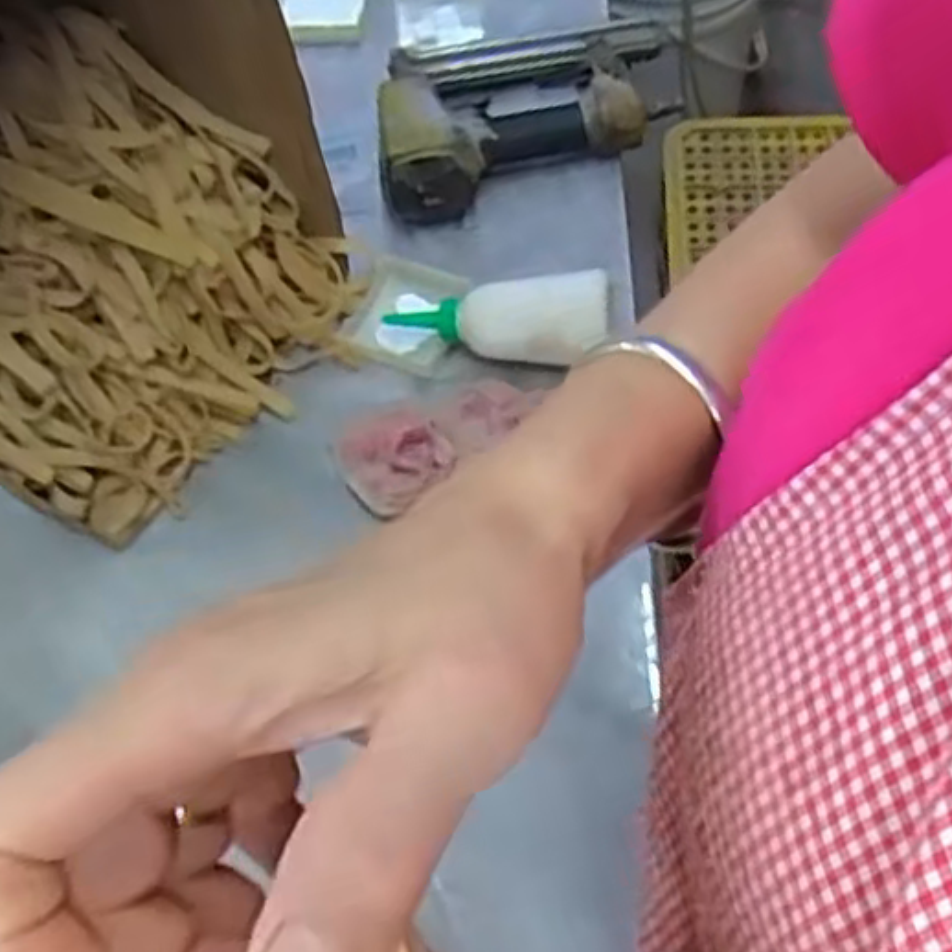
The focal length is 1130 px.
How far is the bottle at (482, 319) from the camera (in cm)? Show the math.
Opposite edges: (382, 325), (610, 298)
Actual size: about 15.5 cm
Size in the image = sqrt((610 - 382)^2 + (325 - 298)^2) = 230 px
Distance from the camera = focal length * actual size / size in the image = 1130 * 15.5 / 230 = 76.2 cm
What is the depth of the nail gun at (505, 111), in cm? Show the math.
Opposite edges: (379, 147), (670, 107)
Actual size: about 22.2 cm
Size in the image = sqrt((670 - 379)^2 + (147 - 107)^2) = 294 px
Distance from the camera = focal length * actual size / size in the image = 1130 * 22.2 / 294 = 85.3 cm
